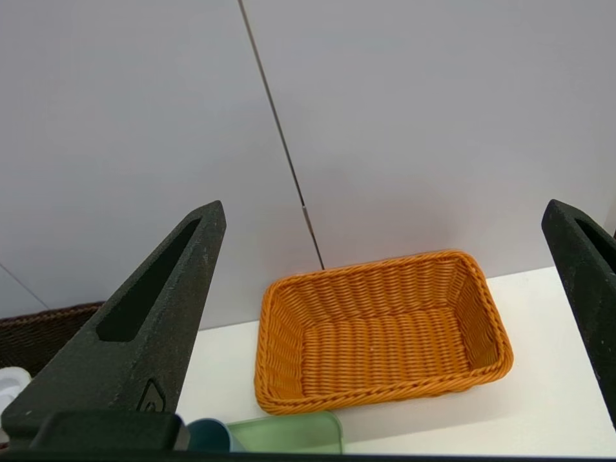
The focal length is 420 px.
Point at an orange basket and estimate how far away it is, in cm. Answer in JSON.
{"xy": [381, 330], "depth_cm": 61.2}
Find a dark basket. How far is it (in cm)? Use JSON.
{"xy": [20, 341], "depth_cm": 61.9}
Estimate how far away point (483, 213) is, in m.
0.560
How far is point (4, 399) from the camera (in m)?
0.597
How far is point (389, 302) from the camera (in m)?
0.619
